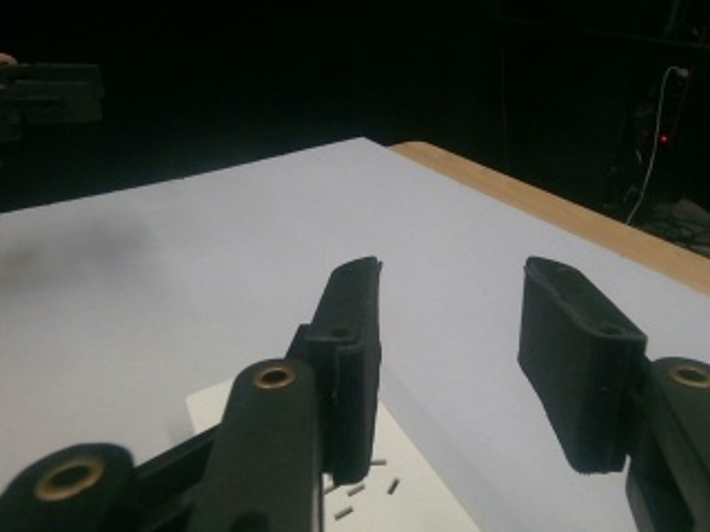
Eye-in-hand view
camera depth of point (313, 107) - 42.7 inches
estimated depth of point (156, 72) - 33.0 inches
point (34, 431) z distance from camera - 10.7 inches
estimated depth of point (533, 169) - 66.8 inches
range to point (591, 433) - 2.9 inches
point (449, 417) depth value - 10.5 inches
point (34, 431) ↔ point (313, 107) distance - 36.6 inches
